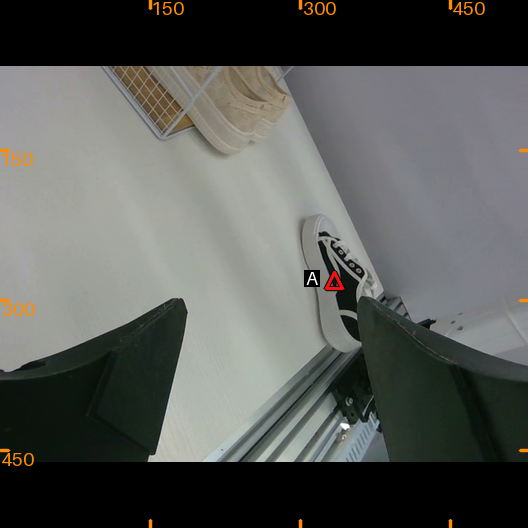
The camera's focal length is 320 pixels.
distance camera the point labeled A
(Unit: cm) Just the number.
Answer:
52.4
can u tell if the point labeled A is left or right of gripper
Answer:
right
